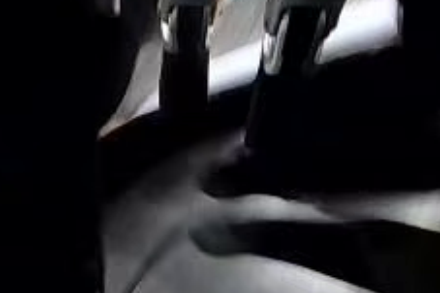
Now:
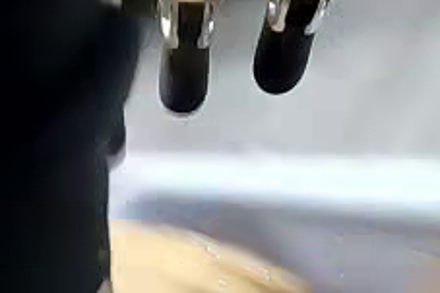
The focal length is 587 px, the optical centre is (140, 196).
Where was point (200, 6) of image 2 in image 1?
on the gripper
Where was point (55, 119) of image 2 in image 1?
on the gripper
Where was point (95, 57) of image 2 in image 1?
on the gripper
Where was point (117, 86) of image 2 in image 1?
on the gripper
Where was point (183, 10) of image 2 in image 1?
on the gripper
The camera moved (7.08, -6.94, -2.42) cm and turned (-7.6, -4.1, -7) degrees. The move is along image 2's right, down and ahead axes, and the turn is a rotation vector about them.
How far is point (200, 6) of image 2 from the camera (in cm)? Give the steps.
Same point in image 1: it moves with the camera, so can't triangulate
Depth by eye ≈ 17.8 cm
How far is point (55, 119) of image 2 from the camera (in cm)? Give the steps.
Same point in image 1: it moves with the camera, so can't triangulate
Depth by eye ≈ 7.4 cm
